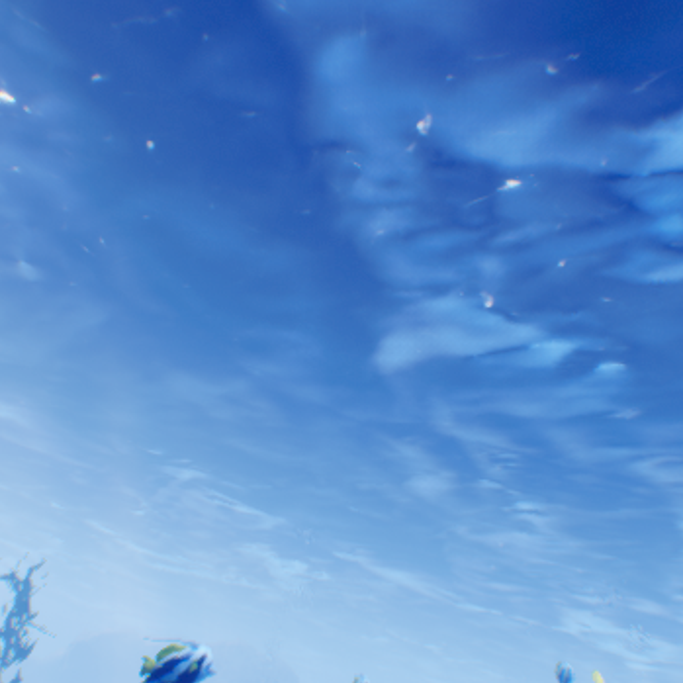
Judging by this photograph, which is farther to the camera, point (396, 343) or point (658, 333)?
point (396, 343)

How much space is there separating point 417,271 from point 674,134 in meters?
4.14

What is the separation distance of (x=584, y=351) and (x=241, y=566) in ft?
84.7

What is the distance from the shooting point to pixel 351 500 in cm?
2016

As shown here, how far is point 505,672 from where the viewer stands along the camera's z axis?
40.2 meters

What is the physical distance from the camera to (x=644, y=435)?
13029 mm

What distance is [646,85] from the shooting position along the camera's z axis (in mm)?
7332

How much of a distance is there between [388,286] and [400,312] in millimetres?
697

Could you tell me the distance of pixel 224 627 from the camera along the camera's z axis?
54.6m

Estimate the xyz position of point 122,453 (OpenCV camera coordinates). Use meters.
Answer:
(-7.70, 4.00, 21.58)

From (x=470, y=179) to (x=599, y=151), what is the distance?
1643 millimetres

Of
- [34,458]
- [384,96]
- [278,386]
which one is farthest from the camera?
[34,458]

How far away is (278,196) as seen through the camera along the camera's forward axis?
9.99 metres

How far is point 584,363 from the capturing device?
11.6 meters

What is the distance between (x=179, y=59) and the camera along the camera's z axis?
27.8 feet

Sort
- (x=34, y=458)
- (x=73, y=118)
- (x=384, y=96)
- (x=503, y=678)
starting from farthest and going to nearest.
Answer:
1. (x=503, y=678)
2. (x=34, y=458)
3. (x=73, y=118)
4. (x=384, y=96)

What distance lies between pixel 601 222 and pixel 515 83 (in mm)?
2448

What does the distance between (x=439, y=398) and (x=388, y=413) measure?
1589 millimetres

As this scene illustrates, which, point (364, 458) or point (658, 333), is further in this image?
point (364, 458)

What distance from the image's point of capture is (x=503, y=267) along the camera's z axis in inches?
397

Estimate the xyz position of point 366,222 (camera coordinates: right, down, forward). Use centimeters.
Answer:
(39, -180, 999)

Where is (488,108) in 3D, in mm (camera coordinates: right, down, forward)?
(1786, -2791, 8004)

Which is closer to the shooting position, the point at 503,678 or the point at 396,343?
the point at 396,343
